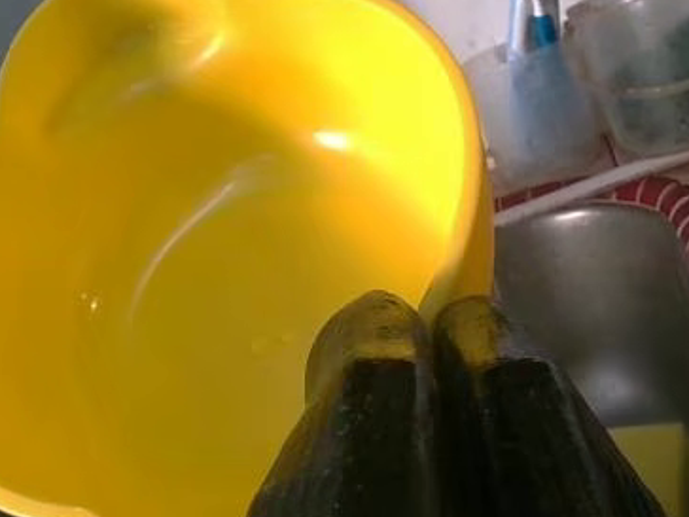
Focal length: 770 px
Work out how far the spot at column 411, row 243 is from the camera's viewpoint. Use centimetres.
16.2 centimetres.

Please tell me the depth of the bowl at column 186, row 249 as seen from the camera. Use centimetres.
19.1 centimetres.

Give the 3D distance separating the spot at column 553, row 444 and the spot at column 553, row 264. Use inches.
16.1 inches.

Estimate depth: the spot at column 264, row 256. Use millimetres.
184 millimetres.

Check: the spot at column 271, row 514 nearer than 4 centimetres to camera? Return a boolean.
False

